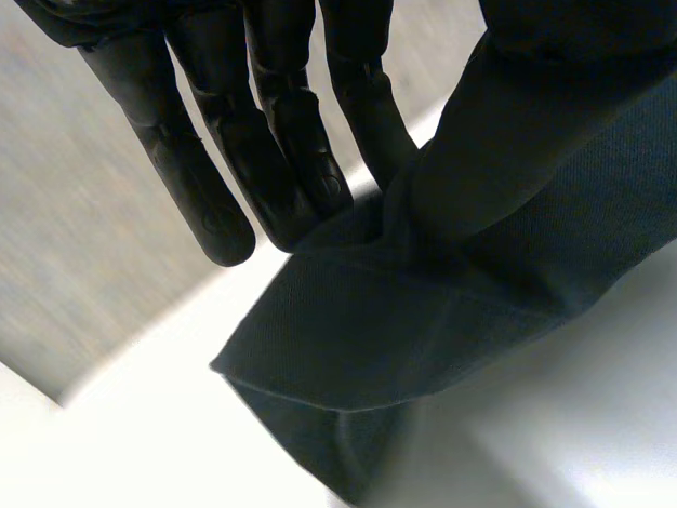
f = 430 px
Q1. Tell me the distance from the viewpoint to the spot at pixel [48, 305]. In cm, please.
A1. Approximately 63.3 cm

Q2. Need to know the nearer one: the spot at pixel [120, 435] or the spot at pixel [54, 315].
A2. The spot at pixel [120, 435]

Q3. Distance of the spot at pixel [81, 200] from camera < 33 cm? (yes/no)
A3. No

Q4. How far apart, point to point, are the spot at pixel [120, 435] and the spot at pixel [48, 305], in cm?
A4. Approximately 27.4 cm

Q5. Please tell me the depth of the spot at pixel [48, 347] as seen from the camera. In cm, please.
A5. Approximately 64.7 cm

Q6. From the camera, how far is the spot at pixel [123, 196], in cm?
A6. Approximately 63.5 cm

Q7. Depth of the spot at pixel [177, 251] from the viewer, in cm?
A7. Approximately 68.2 cm

